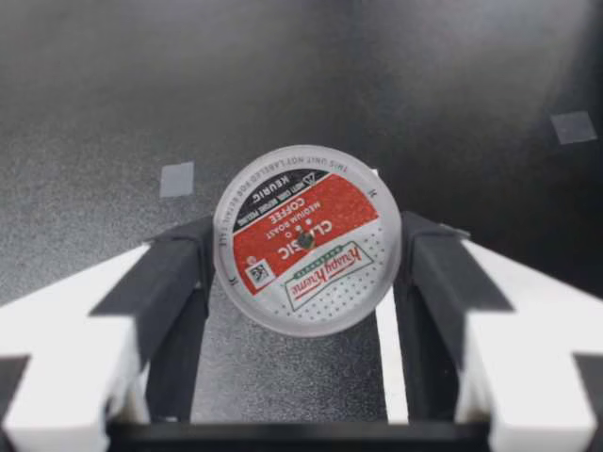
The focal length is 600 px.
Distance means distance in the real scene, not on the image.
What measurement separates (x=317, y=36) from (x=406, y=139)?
0.312ft

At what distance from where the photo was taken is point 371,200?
4.76 inches

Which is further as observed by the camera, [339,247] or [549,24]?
[549,24]

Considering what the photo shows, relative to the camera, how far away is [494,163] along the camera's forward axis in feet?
0.99

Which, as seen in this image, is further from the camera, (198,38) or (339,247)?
(198,38)

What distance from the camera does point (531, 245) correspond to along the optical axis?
0.28 meters

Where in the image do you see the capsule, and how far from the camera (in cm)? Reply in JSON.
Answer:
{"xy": [307, 240], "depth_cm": 12.1}

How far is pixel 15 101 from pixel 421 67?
0.811 ft

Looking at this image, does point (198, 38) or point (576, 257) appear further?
point (198, 38)

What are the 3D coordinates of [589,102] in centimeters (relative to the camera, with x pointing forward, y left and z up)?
(31.2, -15.1, 6.9)

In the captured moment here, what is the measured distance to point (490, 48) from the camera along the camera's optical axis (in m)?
0.34

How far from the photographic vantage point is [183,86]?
35.5 centimetres

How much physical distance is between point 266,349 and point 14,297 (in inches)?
5.29

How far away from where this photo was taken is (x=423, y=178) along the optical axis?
0.30 metres

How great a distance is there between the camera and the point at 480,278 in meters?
0.08

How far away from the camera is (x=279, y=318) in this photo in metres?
0.12

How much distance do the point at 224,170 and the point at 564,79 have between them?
7.42 inches

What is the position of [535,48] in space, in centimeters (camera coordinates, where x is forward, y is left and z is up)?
(33.3, -13.2, 10.4)
